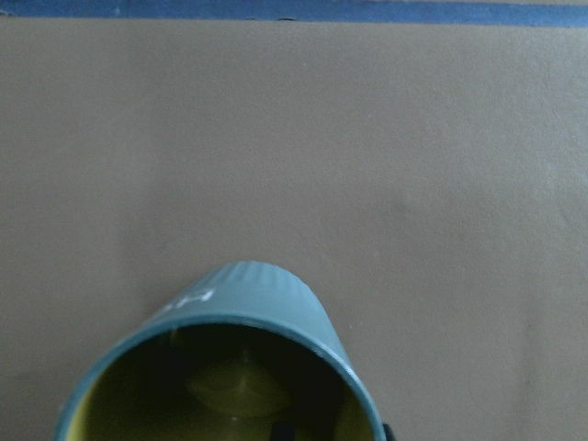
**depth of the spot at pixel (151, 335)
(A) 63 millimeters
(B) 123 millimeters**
(B) 123 millimeters

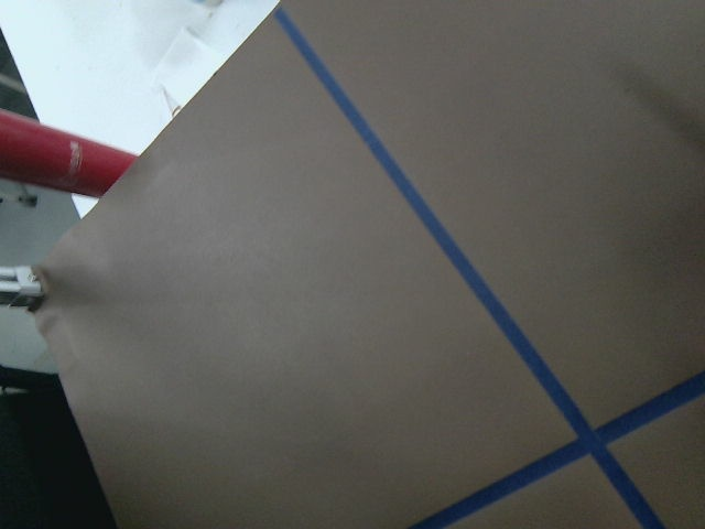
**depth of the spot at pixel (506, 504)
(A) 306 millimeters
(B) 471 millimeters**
(A) 306 millimeters

